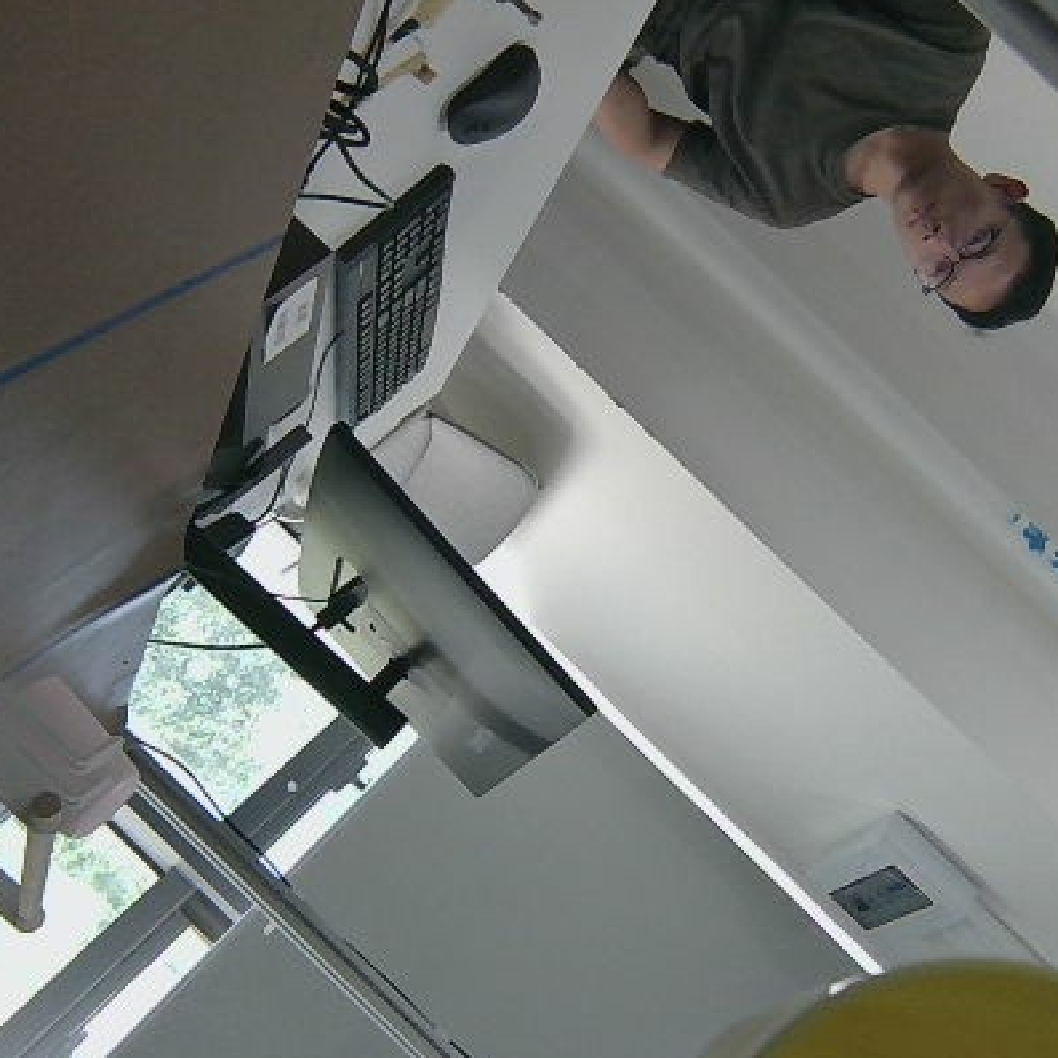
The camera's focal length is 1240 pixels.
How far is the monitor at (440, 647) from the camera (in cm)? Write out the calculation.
Real size ≈ 30.7 cm
Opposite edges: (310, 502), (534, 752)
Size in the image = sqrt((534 - 310)^2 + (752 - 502)^2) = 336 px
Distance = focal length * real size / size in the image = 1240 * 30.7 / 336 = 113.3 cm
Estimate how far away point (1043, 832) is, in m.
2.39
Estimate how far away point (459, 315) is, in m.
1.59
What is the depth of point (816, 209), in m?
1.93
